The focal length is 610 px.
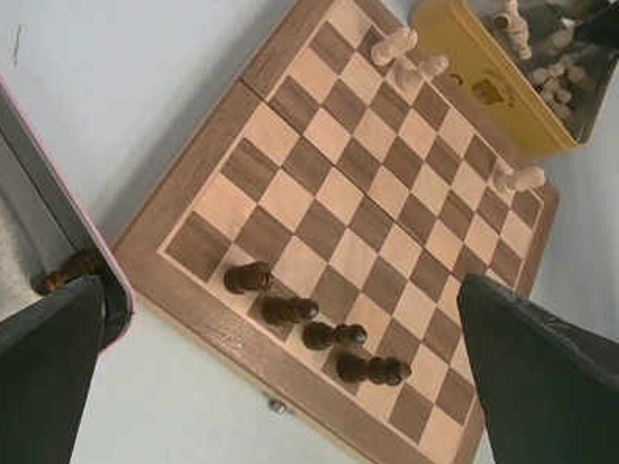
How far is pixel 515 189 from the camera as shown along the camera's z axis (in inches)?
18.89

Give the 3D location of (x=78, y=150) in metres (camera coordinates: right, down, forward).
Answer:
(-0.130, -0.046, 0.336)

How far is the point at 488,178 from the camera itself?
0.488m

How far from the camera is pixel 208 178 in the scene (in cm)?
35.1

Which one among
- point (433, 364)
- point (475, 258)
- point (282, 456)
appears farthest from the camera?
point (475, 258)

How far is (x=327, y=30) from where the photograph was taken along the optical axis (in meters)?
0.419

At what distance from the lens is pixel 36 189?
311mm

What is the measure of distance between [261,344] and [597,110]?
377 millimetres

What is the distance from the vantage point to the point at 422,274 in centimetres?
43.2

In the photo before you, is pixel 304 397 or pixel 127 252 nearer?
pixel 127 252

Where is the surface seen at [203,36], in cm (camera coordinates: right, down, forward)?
(-6.9, -12.8, 39.2)

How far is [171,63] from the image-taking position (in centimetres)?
37.6

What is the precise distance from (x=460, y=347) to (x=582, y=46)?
362mm

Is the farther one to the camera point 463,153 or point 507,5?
point 507,5

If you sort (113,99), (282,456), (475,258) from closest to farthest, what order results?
(113,99), (282,456), (475,258)

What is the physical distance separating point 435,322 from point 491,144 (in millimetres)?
162

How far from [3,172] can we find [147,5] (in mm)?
141

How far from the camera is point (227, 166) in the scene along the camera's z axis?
0.359 meters

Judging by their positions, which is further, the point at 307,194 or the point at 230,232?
the point at 307,194

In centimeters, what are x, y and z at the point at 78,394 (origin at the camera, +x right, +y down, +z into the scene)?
(-5.0, 3.5, 13.2)

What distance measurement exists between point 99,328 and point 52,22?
0.257 meters

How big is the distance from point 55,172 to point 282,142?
5.87 inches

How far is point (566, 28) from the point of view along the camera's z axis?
2.044 feet
